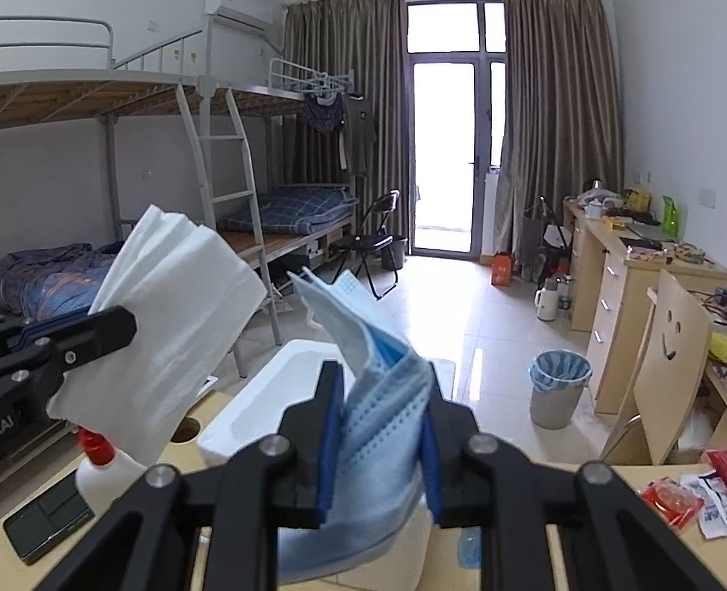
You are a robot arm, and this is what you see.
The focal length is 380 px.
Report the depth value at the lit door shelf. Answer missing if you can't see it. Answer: missing
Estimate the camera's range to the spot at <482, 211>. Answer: 342 centimeters
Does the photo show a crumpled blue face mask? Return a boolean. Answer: True
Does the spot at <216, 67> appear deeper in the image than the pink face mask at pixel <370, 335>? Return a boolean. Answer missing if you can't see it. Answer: missing
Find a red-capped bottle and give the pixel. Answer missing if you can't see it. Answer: <106, 464>
